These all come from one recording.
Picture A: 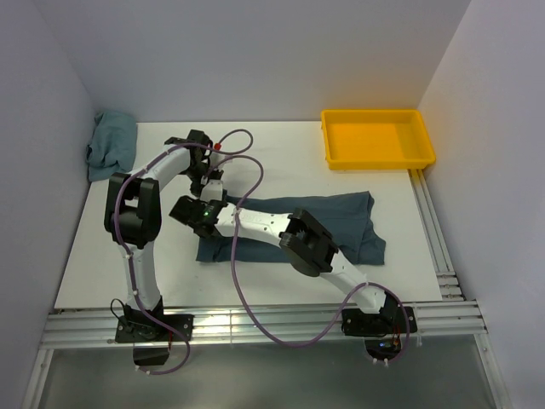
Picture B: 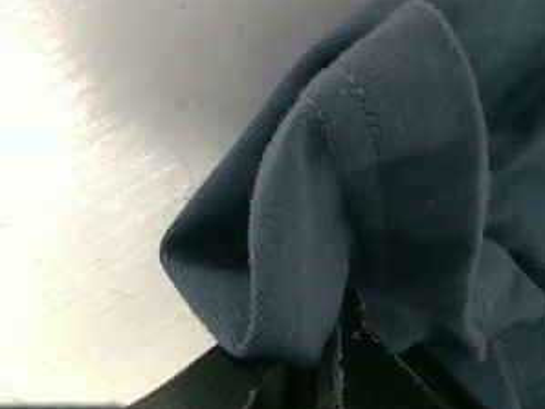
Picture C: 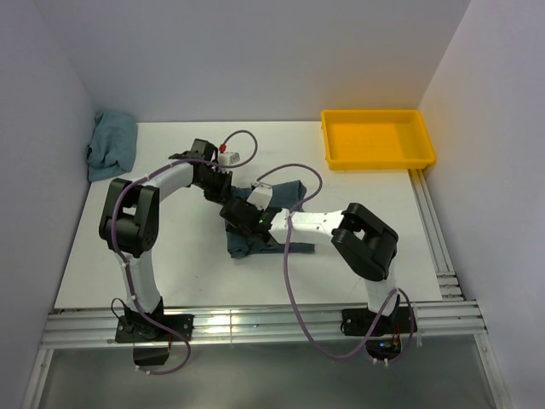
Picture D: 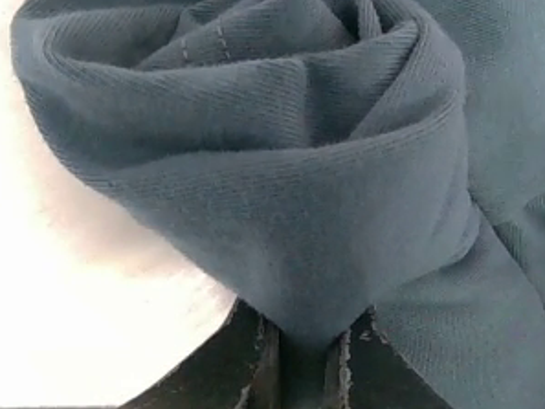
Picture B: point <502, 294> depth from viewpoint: 18.0 centimetres
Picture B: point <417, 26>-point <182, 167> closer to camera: Point <417, 26>
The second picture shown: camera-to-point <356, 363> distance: 9.4 centimetres
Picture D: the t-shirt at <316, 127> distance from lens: 11.6 centimetres
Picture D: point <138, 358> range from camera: 17.3 centimetres
